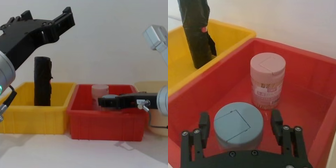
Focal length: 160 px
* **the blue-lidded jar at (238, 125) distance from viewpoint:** 16 centimetres
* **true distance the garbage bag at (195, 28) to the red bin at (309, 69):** 21 centimetres
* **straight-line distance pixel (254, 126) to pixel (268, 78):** 8 centimetres
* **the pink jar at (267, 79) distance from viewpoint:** 23 centimetres
